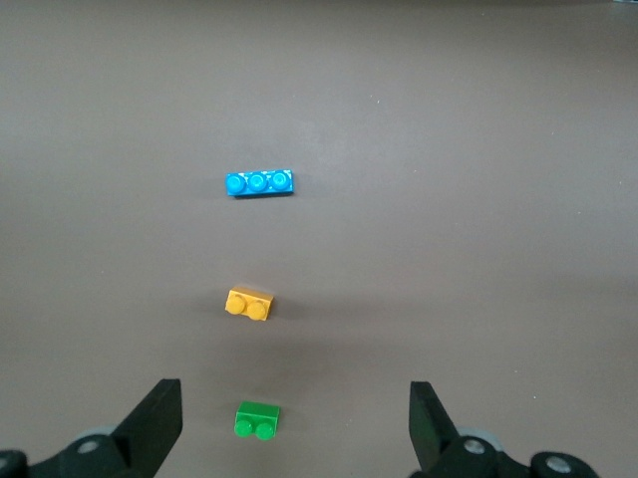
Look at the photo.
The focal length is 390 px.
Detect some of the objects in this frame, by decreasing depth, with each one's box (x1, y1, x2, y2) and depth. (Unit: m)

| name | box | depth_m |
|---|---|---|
| green toy brick | [234, 401, 280, 440] | 0.579 |
| yellow toy brick | [225, 287, 274, 321] | 0.558 |
| blue toy brick | [225, 169, 294, 197] | 0.544 |

